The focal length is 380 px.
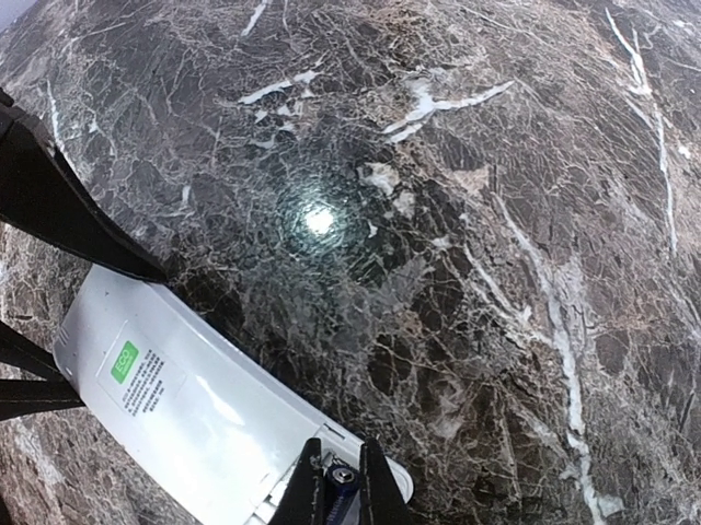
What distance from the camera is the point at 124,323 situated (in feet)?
0.370

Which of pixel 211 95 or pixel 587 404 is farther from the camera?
pixel 211 95

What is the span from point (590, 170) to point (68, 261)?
0.797 ft

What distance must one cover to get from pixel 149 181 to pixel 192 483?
12.9 cm

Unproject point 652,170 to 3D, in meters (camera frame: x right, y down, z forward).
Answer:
(0.144, -0.043, 0.128)

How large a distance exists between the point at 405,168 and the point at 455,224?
0.029m

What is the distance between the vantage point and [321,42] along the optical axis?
0.169 metres

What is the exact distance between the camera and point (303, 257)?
135mm

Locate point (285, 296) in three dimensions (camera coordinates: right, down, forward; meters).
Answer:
(-0.019, 0.012, 0.132)

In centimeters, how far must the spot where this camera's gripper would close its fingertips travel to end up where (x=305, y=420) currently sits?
1.4

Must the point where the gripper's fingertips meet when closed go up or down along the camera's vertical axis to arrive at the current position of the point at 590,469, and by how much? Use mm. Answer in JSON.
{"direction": "down", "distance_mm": 22}

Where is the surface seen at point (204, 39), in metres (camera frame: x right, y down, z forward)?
(-0.080, -0.131, 0.184)

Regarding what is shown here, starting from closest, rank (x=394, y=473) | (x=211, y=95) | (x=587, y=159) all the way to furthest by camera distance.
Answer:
(x=394, y=473)
(x=587, y=159)
(x=211, y=95)

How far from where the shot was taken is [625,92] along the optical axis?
0.466 feet

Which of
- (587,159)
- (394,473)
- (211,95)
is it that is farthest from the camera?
(211,95)

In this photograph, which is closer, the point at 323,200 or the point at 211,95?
the point at 323,200

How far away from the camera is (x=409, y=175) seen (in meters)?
0.140

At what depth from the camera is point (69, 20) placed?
0.772 feet

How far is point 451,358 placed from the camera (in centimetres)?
11.9

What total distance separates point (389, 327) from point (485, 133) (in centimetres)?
8.9

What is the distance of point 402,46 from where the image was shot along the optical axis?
16.2cm

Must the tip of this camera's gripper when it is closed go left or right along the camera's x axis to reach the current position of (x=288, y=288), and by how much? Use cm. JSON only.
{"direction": "left", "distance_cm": 1.9}

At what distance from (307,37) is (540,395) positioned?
19.4 centimetres

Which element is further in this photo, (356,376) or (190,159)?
(190,159)

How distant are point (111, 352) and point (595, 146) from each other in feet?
0.694

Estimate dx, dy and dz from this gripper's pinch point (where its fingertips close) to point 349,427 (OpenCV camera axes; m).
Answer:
(0.003, 0.002, 0.023)

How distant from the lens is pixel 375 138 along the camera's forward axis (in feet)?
0.483
